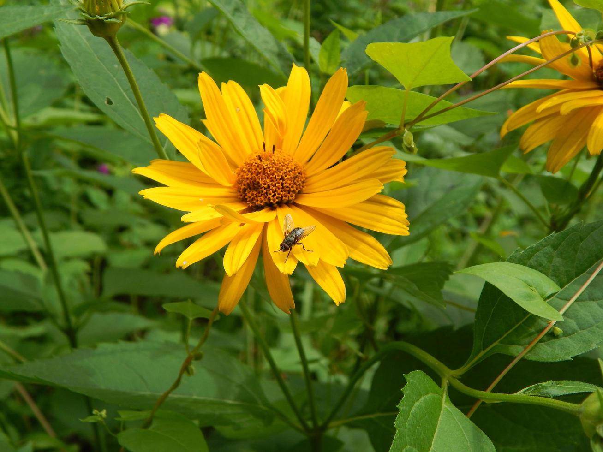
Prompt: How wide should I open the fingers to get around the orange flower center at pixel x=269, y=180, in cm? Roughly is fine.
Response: 2 centimeters.

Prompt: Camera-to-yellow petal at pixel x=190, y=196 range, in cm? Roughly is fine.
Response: 20 centimeters.

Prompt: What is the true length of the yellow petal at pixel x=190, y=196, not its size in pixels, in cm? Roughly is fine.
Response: 2 centimeters.

